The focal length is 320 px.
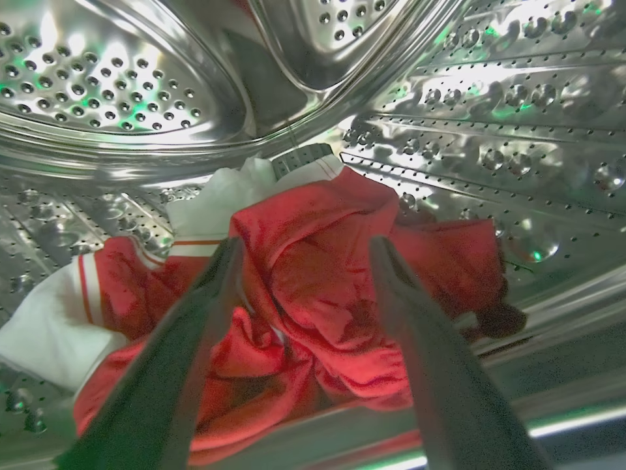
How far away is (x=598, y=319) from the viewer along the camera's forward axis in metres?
0.119

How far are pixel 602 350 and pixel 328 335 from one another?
0.101m

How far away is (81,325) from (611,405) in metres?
0.226

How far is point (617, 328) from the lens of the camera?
11.2 cm

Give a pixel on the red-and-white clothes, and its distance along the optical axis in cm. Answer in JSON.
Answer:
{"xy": [300, 301], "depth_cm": 15.3}

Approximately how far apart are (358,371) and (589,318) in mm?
93

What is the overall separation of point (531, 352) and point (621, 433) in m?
0.036

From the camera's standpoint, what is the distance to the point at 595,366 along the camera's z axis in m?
0.106

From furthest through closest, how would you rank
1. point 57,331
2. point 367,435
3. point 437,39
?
point 437,39 > point 57,331 > point 367,435

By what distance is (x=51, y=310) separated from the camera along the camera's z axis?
0.555 ft

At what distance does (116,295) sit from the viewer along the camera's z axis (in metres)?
0.186

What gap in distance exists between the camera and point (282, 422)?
0.139m

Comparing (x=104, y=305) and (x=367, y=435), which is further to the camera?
(x=104, y=305)

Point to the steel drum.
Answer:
(92,78)

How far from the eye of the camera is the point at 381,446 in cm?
12.4

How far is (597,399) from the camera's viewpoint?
9.8cm

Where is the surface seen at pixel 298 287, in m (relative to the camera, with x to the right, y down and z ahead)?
(-0.007, 0.026, 0.157)

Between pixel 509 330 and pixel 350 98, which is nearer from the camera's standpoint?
pixel 509 330

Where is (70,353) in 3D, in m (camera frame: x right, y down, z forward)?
(-0.121, 0.059, 0.157)
